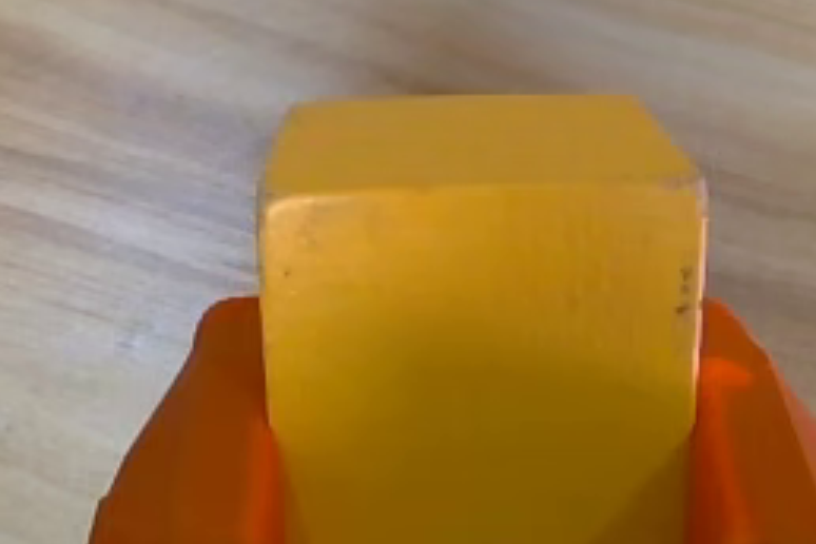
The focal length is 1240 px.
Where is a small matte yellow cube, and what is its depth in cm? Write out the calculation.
Position in the image: (485, 264)
Edge pixels: (265, 349), (696, 342)
Size in pixels = √((696 - 265)² + (349 - 342)²) = 431 px
Physical size ≈ 3.8 cm
Depth = focal length × physical size / size in pixels = 1240 × 3.8 / 431 = 10.9 cm
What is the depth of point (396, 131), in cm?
12.2
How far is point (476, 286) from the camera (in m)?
0.11
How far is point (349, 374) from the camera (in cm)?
11.1
